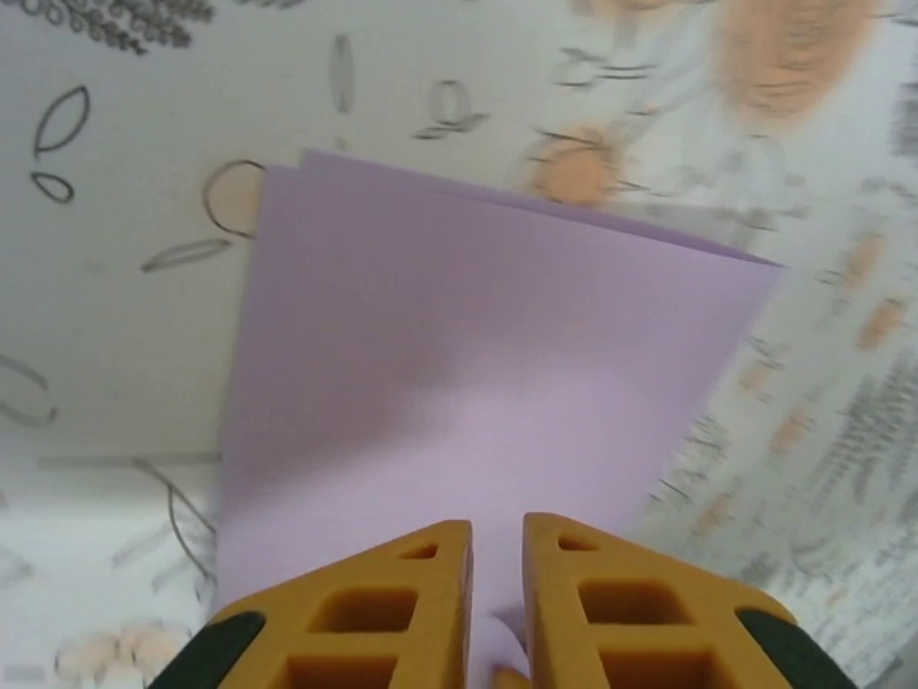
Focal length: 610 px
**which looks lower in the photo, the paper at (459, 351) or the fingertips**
the fingertips

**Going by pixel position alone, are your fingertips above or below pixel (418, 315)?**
below

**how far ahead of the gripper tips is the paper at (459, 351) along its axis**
0.019m

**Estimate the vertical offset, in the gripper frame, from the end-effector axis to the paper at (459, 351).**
up: 0.024m

